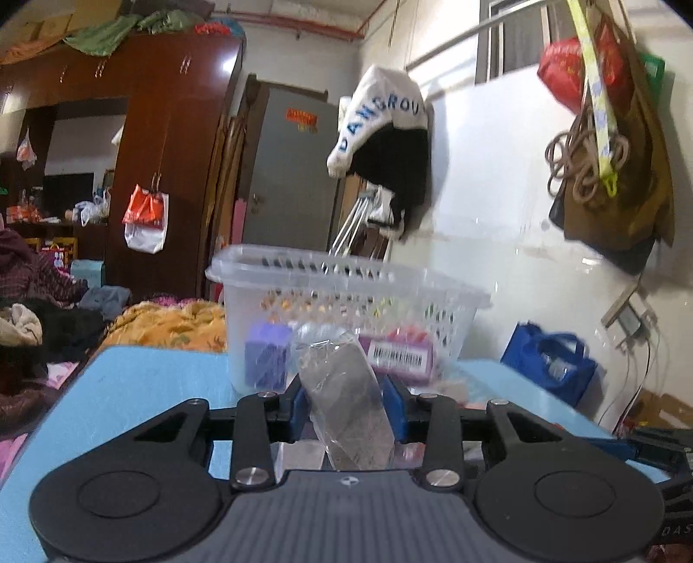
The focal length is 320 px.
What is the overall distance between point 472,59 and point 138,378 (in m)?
1.598

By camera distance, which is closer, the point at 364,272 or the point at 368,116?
the point at 364,272

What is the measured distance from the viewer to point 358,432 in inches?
5.04

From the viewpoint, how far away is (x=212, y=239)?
2424 mm

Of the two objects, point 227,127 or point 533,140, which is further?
point 227,127

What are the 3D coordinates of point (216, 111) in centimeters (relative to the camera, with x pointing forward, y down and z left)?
(193.7, -145.7, 96.5)

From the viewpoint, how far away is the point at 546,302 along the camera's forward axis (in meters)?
0.786

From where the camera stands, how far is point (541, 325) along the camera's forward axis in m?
0.796

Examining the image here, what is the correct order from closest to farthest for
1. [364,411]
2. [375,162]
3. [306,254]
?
[364,411], [306,254], [375,162]

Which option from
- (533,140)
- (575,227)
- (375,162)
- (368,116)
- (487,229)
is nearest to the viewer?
(575,227)

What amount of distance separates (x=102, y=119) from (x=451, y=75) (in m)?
2.871

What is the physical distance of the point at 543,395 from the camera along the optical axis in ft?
1.273

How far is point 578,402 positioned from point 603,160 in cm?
54.7

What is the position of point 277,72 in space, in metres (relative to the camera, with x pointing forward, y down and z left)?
(2.378, -2.194, 0.645)

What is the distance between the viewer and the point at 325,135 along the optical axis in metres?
2.545

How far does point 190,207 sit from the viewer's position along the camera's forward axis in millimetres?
2095

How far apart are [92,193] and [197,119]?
113.8 cm

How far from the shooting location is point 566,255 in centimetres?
72.3

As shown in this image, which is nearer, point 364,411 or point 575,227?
point 364,411

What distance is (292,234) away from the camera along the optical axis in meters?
2.711

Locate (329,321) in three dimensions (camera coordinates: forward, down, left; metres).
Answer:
(0.279, 0.012, 0.014)

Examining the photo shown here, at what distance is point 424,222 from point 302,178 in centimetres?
156.6
